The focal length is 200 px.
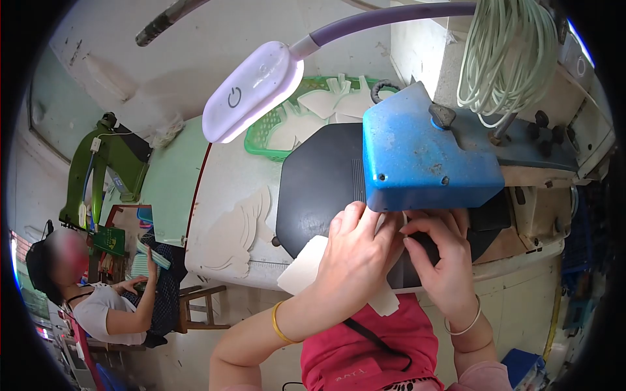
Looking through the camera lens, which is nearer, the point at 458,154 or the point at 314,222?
the point at 458,154

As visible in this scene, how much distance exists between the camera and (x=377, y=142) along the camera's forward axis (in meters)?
0.13

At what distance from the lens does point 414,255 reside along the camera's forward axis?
0.18 meters

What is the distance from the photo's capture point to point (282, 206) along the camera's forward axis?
0.25m

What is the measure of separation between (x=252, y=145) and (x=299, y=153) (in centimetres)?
20.8

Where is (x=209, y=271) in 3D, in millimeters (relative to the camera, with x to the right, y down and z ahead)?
(-260, 185, 427)

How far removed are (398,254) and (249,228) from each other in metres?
0.34

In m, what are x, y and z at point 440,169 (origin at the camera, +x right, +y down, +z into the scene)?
(0.086, -0.019, 0.117)

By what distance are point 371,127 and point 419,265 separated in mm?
139

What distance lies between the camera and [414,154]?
124 mm

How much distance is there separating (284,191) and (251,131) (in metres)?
0.26

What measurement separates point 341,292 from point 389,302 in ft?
0.24

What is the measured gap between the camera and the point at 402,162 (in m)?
0.12

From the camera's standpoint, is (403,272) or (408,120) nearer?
(408,120)

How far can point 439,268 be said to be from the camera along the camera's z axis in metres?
0.16

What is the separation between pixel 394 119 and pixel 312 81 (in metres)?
0.44

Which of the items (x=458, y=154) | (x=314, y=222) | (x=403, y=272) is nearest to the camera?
(x=458, y=154)

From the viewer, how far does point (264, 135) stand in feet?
1.59

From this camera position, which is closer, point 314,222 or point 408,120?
point 408,120

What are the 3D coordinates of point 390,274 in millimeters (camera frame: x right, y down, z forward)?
(86, 88, 203)

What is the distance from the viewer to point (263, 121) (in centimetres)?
47.4

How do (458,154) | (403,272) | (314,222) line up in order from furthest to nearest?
1. (314,222)
2. (403,272)
3. (458,154)

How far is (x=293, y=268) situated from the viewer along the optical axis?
0.722 ft
